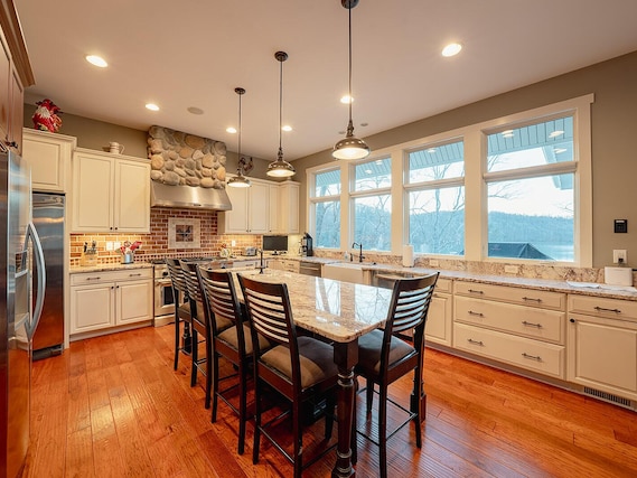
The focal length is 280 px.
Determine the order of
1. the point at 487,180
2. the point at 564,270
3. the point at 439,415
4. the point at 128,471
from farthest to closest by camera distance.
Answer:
the point at 487,180 → the point at 564,270 → the point at 439,415 → the point at 128,471

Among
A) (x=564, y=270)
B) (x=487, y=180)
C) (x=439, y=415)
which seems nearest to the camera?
(x=439, y=415)

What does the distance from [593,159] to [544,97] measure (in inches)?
31.7

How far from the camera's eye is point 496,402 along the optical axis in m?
2.27

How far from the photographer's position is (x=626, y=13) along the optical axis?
2.06m

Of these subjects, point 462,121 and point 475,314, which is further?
point 462,121

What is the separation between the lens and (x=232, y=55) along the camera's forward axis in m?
2.53

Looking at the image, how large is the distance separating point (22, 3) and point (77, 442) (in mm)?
3050

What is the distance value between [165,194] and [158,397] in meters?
2.90

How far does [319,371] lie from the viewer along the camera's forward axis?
148 cm

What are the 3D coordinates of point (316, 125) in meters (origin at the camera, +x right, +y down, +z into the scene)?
(-0.04, -1.72, 4.19)

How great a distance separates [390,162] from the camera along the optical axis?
440 cm

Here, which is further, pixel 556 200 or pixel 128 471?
pixel 556 200

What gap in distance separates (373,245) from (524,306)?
236 cm

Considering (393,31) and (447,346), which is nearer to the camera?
(393,31)

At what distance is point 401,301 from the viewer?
4.74 feet

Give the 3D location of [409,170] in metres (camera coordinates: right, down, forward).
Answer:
(1.37, -1.04, 4.20)

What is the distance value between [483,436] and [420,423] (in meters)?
0.44

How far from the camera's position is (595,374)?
2260 mm

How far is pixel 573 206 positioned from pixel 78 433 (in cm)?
468

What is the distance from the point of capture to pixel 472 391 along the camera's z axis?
2422mm

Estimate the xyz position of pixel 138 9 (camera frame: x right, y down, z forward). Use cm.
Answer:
(-133, -169, 201)

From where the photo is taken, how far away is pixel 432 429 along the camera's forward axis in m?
1.94
